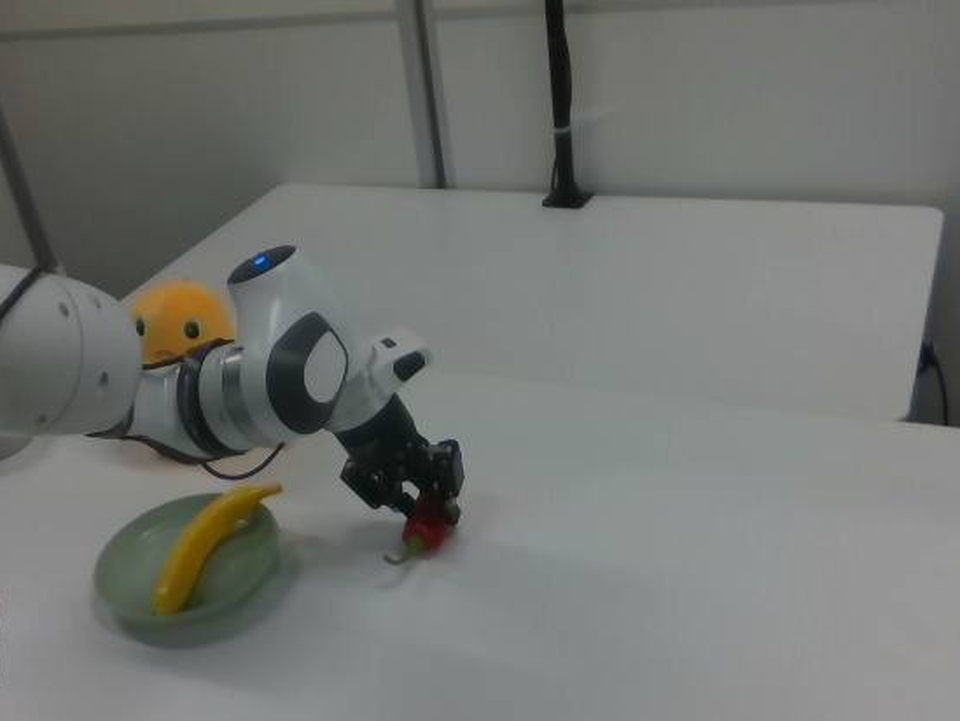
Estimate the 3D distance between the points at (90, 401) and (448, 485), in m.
0.464
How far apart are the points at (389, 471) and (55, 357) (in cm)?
47.8
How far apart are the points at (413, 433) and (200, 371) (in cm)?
23.8
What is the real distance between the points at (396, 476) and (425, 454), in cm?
5.0
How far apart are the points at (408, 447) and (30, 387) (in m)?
0.466
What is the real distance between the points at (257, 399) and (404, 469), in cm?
23.2
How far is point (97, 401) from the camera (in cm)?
69.1
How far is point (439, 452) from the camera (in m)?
1.054
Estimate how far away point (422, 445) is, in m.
1.063
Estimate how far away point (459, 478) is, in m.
1.090
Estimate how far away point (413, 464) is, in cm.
106.7
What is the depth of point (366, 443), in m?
1.025
